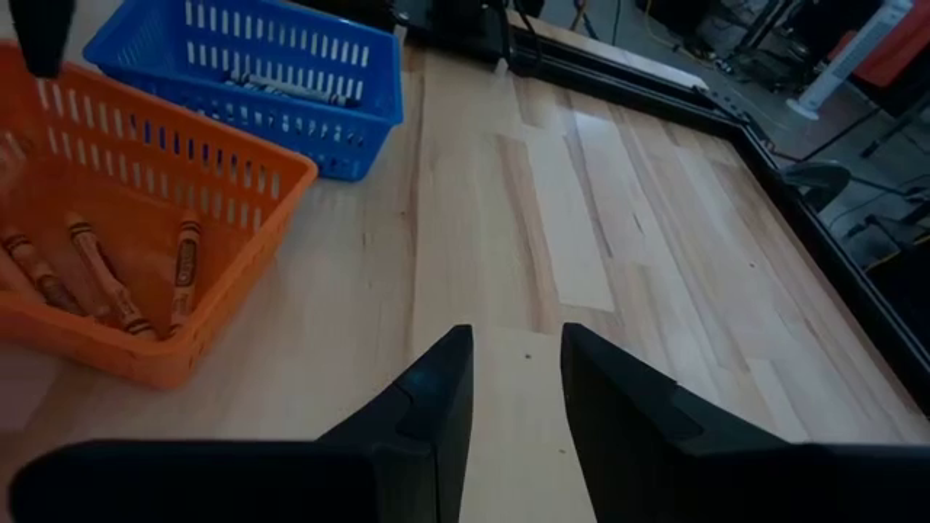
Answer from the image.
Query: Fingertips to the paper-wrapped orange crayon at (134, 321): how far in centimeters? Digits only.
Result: 16.9
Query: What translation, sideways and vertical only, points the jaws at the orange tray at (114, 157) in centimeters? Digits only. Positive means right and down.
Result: -18.4, -2.4
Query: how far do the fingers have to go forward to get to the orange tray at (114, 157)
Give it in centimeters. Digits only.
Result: 13.4
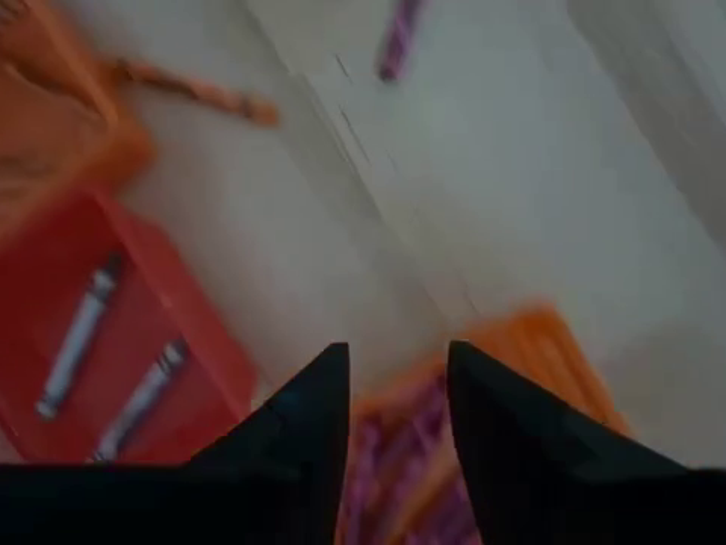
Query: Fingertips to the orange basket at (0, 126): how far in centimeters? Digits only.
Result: 23.8
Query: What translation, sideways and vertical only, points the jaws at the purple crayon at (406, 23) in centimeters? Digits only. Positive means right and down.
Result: 1.1, -8.2
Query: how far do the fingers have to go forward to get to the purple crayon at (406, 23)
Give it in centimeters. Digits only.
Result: 13.7
